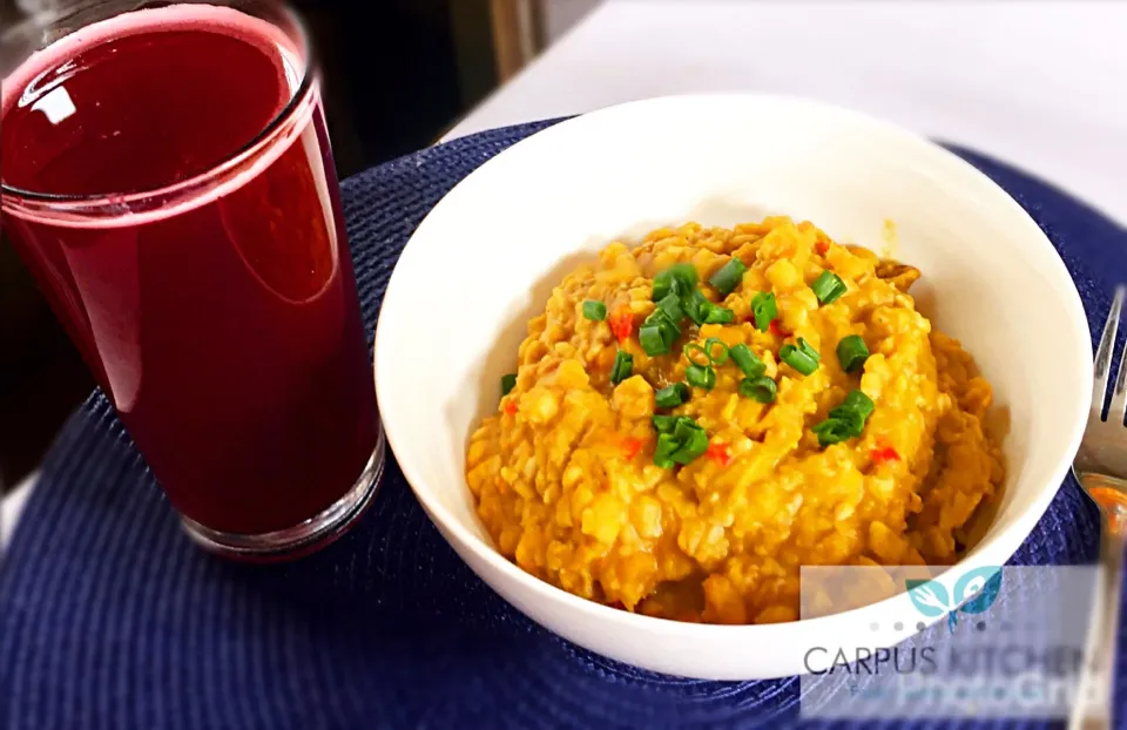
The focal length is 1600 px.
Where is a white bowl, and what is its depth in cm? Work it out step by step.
Pixel: (716, 183)
Edge pixels: (376, 336), (1074, 295)
Apparent size = sqrt((1074 - 376)^2 + (336 - 295)^2) = 699 px
Actual size ≈ 17.8 cm
Depth = focal length * actual size / apparent size = 1600 * 17.8 / 699 = 40.7 cm
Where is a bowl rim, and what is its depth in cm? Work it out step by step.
Pixel: (743, 632)
Edge pixels: (397, 461), (1084, 315)
Apparent size = sqrt((1084 - 397)^2 + (461 - 315)^2) = 702 px
Actual size ≈ 14.9 cm
Depth = focal length * actual size / apparent size = 1600 * 14.9 / 702 = 34.0 cm
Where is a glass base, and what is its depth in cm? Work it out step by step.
Pixel: (302, 531)
Edge pixels: (210, 552), (377, 488)
Apparent size = sqrt((377 - 210)^2 + (552 - 488)^2) = 179 px
Actual size ≈ 4.6 cm
Depth = focal length * actual size / apparent size = 1600 * 4.6 / 179 = 41.1 cm
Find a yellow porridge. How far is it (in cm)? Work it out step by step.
Pixel: (729, 425)
Edge pixels: (466, 462), (987, 392)
Apparent size = sqrt((987 - 466)^2 + (462 - 392)^2) = 526 px
Actual size ≈ 12.0 cm
Depth = focal length * actual size / apparent size = 1600 * 12.0 / 526 = 36.5 cm
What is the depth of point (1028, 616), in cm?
37.3
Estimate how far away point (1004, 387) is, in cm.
38.7
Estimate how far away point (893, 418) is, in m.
0.36
